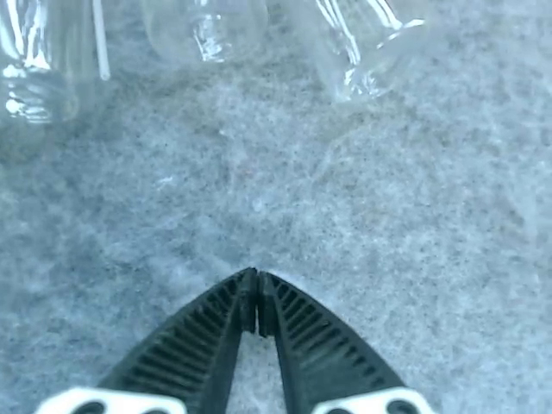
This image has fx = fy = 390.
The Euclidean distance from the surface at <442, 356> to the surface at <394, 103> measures 9.4 centimeters.
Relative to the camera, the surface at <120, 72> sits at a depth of 15.0 centimeters.
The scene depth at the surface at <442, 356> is 13.5 centimeters.
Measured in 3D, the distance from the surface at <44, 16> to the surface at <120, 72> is 4.0 centimeters.
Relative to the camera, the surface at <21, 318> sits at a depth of 13.1 centimeters.
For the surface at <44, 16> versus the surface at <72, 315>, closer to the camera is the surface at <72, 315>.
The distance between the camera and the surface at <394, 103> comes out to 15.2 centimeters.
